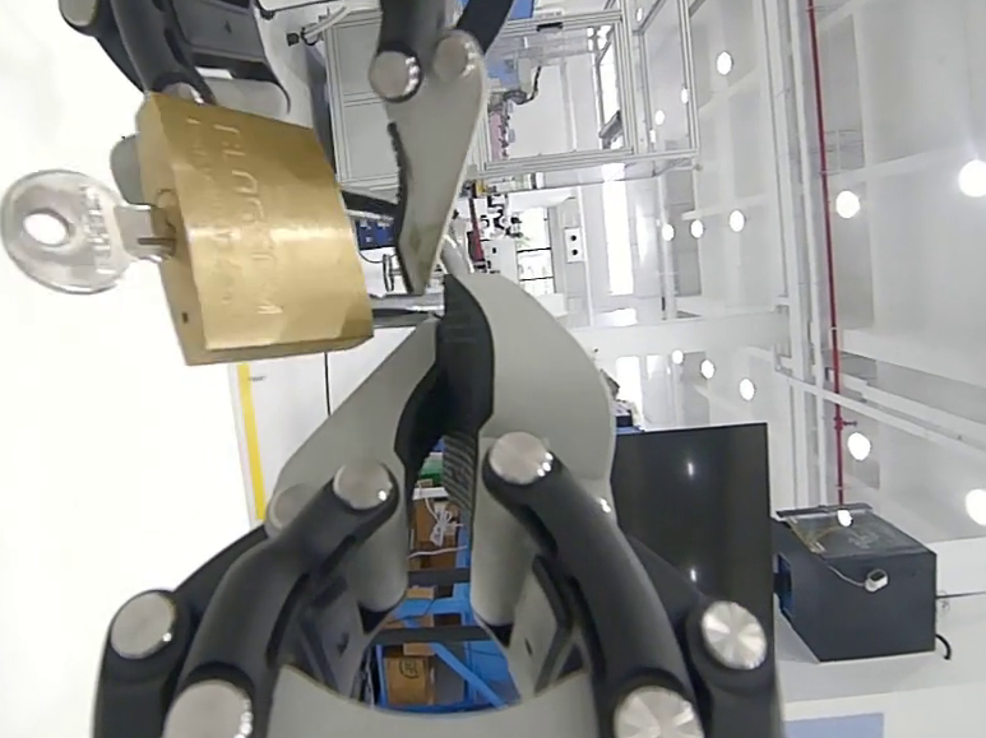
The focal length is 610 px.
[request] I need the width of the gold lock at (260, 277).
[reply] About 34 mm
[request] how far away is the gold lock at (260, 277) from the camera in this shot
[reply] About 110 mm
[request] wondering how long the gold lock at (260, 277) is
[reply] About 52 mm
